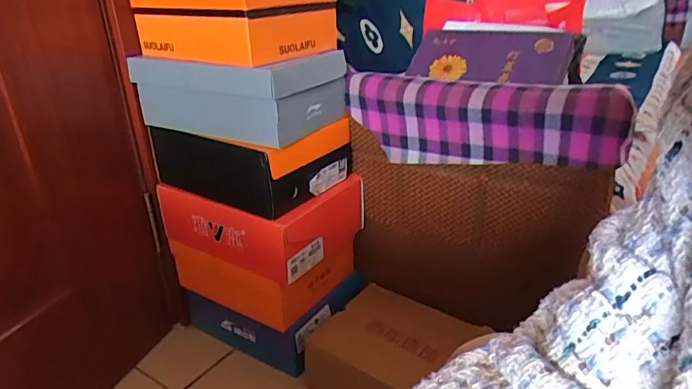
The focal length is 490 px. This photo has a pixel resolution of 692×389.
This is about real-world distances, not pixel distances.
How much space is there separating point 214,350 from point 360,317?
0.33 meters

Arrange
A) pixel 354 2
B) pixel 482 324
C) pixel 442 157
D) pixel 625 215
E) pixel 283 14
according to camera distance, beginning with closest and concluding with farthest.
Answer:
pixel 625 215, pixel 283 14, pixel 442 157, pixel 482 324, pixel 354 2

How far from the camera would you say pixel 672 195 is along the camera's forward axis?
0.721ft

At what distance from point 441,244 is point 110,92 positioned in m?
0.66

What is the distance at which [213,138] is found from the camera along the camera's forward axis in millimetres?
843

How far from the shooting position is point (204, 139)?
81.3 centimetres

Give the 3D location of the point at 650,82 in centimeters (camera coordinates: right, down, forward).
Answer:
(97.7, -36.0, 156.8)

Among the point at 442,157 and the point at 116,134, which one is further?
the point at 116,134

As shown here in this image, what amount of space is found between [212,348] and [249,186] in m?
0.40

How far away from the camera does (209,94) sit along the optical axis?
0.77m

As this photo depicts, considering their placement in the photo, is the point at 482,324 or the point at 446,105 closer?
the point at 446,105

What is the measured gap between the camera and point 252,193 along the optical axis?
0.87m

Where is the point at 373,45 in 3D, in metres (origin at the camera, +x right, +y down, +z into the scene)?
(0.063, -0.336, 1.104)

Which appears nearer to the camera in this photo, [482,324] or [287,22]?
[287,22]

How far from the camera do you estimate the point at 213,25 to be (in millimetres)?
713

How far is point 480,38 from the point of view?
0.98m

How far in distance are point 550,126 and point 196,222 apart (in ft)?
2.06

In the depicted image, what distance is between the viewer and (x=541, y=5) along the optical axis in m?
1.06

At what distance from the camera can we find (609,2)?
196.1 cm

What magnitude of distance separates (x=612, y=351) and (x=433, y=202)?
65.5cm

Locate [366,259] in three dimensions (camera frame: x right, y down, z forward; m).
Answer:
(0.044, 0.137, 1.035)

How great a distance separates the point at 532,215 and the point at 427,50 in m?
0.39

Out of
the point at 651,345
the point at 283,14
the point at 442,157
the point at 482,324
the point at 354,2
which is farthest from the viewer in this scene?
the point at 354,2
